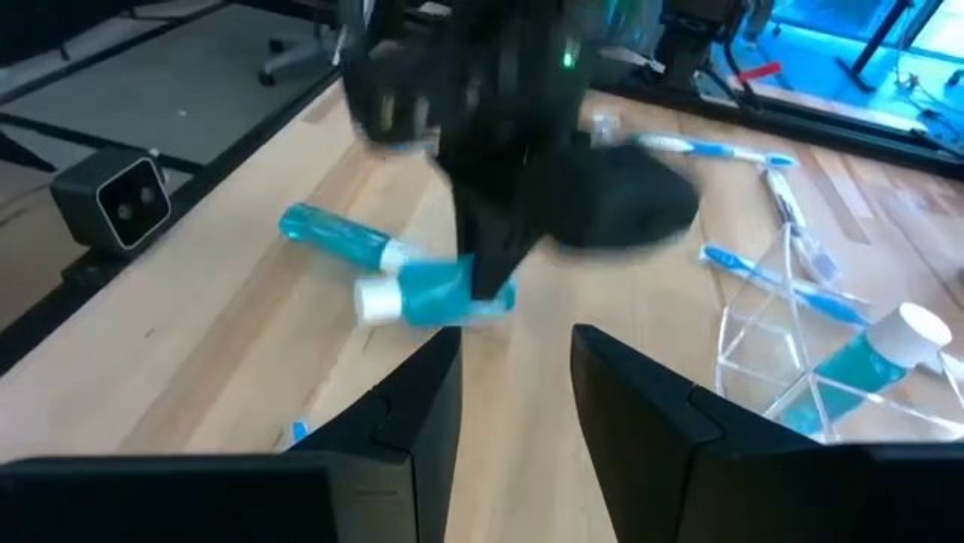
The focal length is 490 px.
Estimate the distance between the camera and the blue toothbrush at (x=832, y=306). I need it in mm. Roughly 351 mm.
